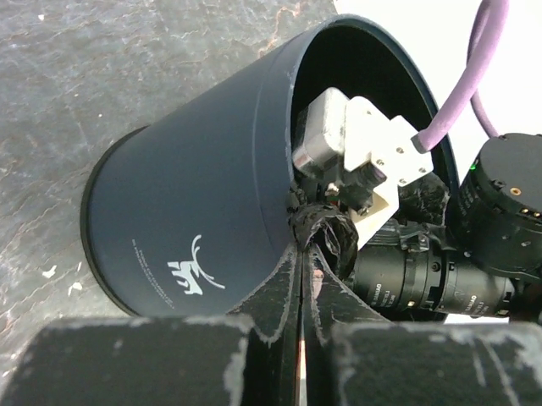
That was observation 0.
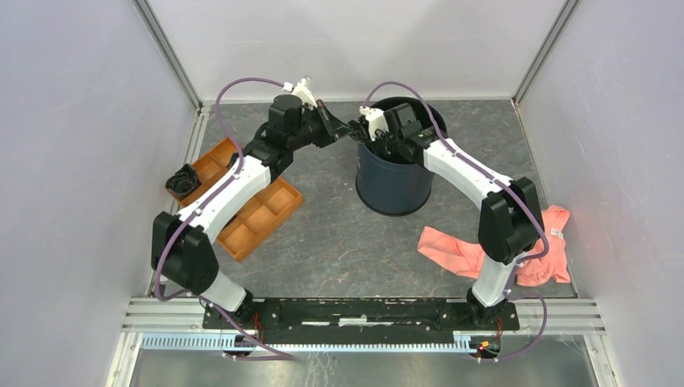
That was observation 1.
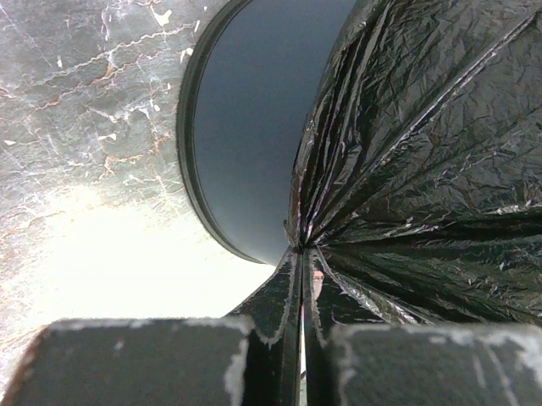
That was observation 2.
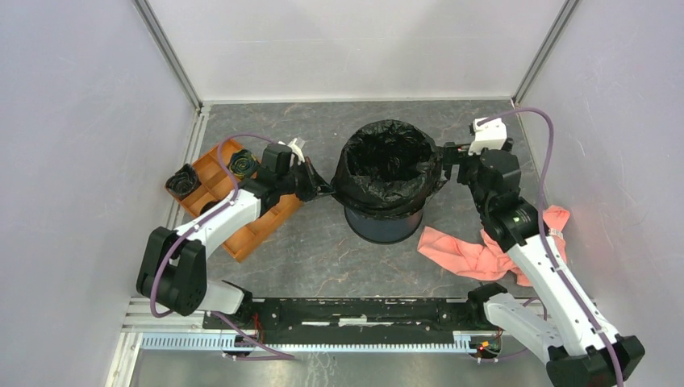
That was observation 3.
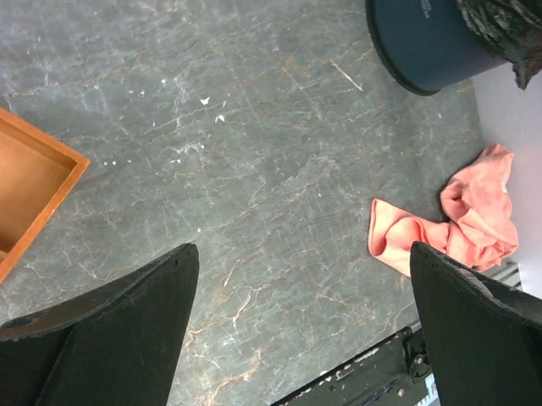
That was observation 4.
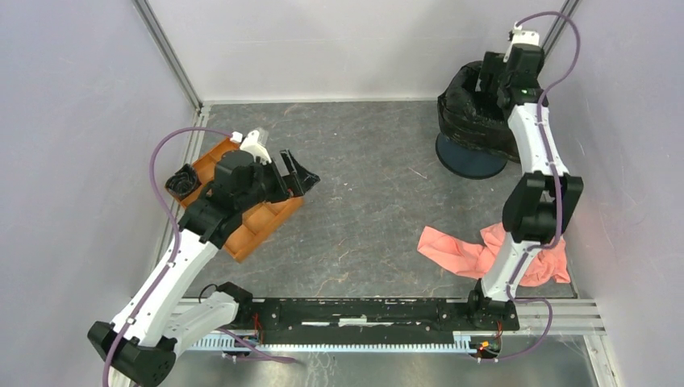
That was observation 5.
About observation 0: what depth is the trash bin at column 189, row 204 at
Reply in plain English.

Its depth is about 22.6 cm.

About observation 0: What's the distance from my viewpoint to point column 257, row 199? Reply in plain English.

I'd say 18.4 cm.

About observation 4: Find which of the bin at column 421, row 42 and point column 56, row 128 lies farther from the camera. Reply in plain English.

The bin at column 421, row 42, it's more distant.

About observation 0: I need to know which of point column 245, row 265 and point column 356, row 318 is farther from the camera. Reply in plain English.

The more distant is point column 245, row 265.

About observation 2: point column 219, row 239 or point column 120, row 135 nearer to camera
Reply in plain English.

That would be point column 120, row 135.

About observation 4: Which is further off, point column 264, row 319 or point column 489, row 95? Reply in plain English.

Point column 489, row 95, it's more distant.

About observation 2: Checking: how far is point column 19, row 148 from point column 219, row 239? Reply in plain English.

Straight line: 13.3 cm.

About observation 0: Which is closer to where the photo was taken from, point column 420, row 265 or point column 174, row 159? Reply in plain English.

Point column 420, row 265, by the look of it.

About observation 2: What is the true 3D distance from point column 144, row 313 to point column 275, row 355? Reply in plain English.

About 23.3 cm.

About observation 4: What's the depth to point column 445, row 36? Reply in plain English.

48.3 cm or so.

